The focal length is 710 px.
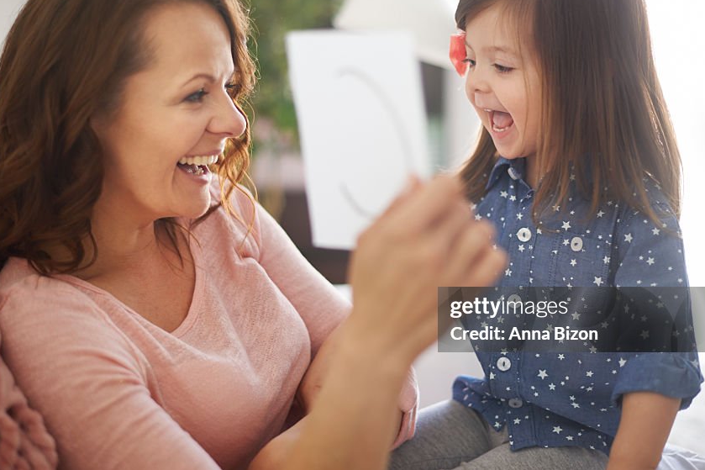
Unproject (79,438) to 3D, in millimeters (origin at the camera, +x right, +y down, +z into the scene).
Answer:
(-252, 187, 655)

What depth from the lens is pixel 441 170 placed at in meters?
1.22

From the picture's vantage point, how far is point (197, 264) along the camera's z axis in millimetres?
881

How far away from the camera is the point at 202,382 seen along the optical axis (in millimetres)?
772

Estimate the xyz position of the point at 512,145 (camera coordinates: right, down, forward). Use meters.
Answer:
(0.21, -0.12, 0.93)

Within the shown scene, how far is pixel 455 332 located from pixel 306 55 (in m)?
1.16

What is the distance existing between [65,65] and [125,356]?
0.31 meters

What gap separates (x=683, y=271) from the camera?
83 cm

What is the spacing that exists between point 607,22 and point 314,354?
1.87 feet

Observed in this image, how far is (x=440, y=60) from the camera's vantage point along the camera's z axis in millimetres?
1262

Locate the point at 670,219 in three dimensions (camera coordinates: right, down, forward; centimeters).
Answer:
(38, -2, 84)

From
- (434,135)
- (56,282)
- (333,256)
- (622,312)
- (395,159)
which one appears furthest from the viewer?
(333,256)

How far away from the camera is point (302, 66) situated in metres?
1.94

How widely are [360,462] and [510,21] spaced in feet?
1.96

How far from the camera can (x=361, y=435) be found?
0.51 metres

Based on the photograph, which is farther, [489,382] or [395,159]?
[395,159]

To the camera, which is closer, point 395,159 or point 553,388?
point 553,388

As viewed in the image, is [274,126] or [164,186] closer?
[164,186]

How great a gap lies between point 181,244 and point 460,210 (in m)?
0.54

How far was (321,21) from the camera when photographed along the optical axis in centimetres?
207

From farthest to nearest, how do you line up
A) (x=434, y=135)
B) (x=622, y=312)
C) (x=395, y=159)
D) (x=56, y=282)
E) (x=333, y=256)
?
(x=333, y=256) → (x=434, y=135) → (x=395, y=159) → (x=622, y=312) → (x=56, y=282)

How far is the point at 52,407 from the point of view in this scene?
26.2 inches

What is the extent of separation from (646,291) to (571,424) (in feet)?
0.65
